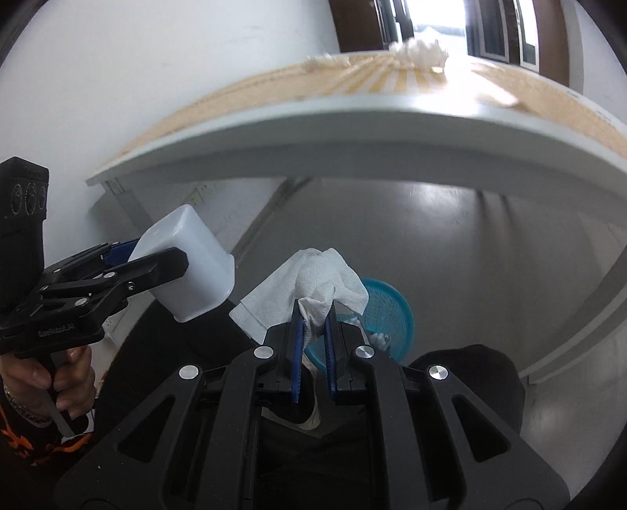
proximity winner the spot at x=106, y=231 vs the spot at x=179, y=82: the spot at x=106, y=231
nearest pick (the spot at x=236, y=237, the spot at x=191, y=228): the spot at x=191, y=228
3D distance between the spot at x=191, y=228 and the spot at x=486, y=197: 141.3 cm
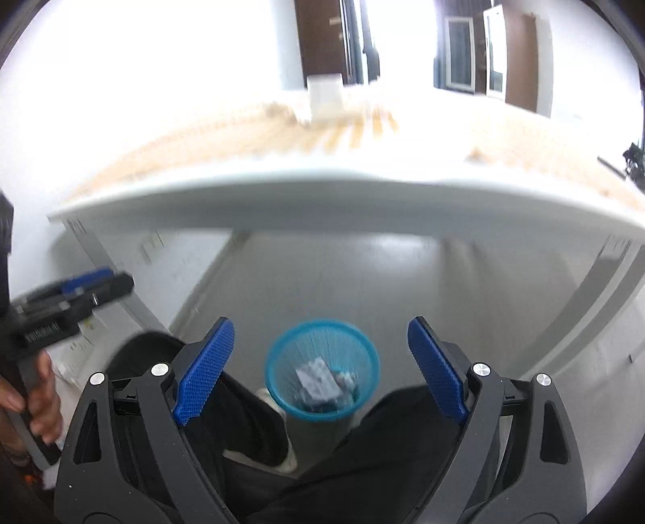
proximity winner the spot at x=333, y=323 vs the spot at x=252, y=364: the spot at x=333, y=323
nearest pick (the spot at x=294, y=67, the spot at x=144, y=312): the spot at x=144, y=312
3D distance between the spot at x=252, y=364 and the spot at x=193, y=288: 46.4 cm
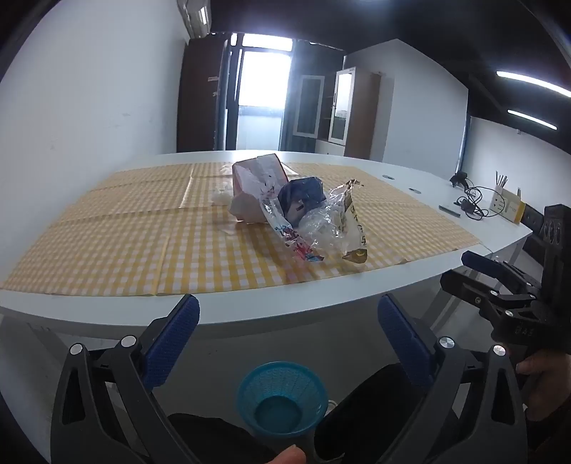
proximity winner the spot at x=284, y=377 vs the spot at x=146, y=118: the spot at x=284, y=377
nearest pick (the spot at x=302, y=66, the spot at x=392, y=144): the spot at x=392, y=144
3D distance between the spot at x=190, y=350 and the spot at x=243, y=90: 369.9 cm
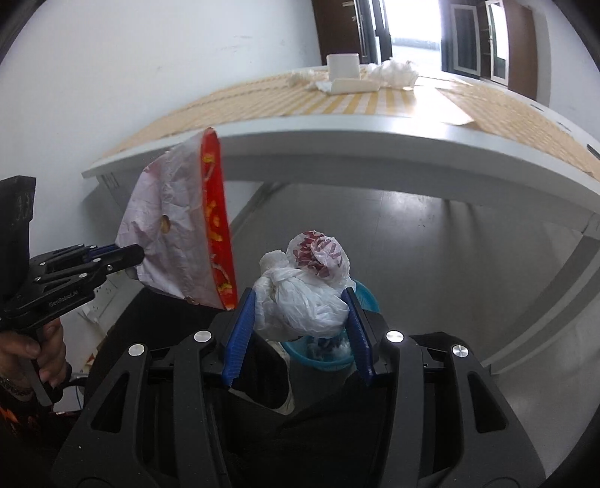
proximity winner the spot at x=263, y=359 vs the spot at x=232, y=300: the spot at x=232, y=300
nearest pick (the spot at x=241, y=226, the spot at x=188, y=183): the spot at x=188, y=183
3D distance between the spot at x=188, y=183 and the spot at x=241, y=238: 109.1 cm
